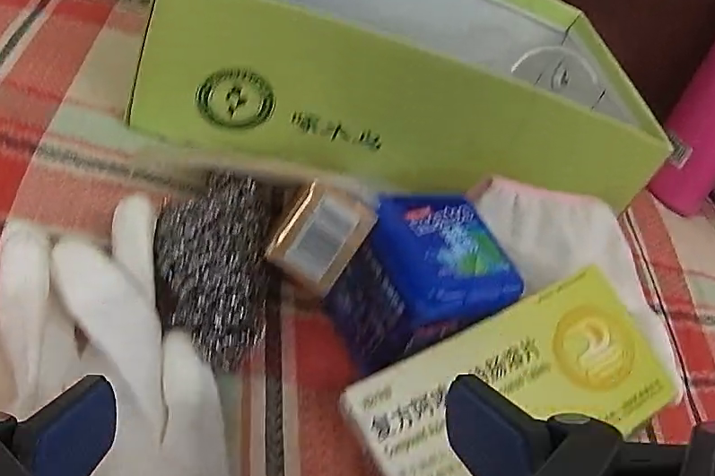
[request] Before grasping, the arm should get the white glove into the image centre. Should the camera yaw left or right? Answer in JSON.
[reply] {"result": "left"}
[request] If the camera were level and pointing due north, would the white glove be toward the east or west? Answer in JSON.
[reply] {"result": "west"}
